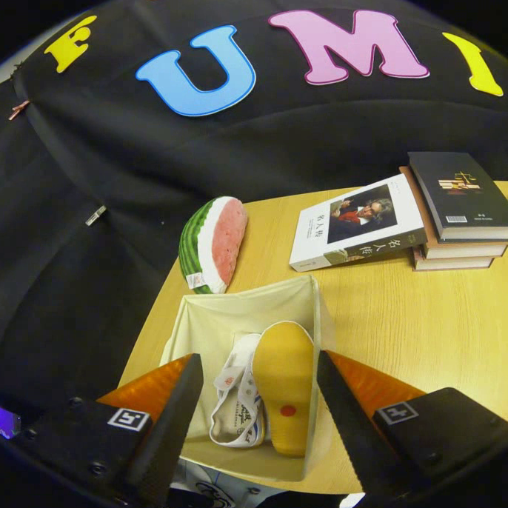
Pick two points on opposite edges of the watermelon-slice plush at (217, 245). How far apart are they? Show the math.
Real span ≈ 14.3 cm
Edges: (181, 236), (239, 251)
Span in pixels = √((239 − 181)² + (251 − 236)²) = 60 px
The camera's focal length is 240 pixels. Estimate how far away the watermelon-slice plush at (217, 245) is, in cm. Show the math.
Depth = focal length × real span ÷ span in pixels = 240 × 14.3 ÷ 60 = 57.2 cm
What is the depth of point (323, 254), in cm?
43.2
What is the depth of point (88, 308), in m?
0.763
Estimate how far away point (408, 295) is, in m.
0.361
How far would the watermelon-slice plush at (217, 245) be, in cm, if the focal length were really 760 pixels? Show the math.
Depth = focal length × real span ÷ span in pixels = 760 × 14.3 ÷ 60 = 181.1 cm
